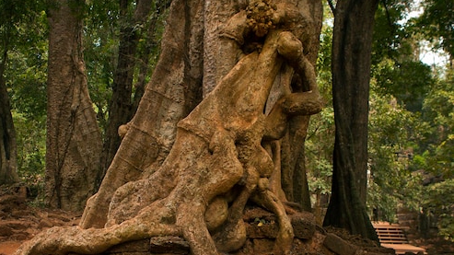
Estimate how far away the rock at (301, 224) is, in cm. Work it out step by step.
Endpoints: (303, 212), (303, 240)
Real size ≈ 24.4 cm
Apparent size = 240 - 212 = 28 px
Focal length ≈ 460 px
Depth = focal length × real size / apparent size = 460 × 24.4 / 28 = 400.9 cm
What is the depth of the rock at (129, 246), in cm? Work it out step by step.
Endpoints: (108, 250), (149, 249)
Real size ≈ 31.5 cm
Apparent size = √((149 - 108)² + (250 - 249)²) = 41 px
Depth = focal length × real size / apparent size = 460 × 31.5 / 41 = 353.4 cm
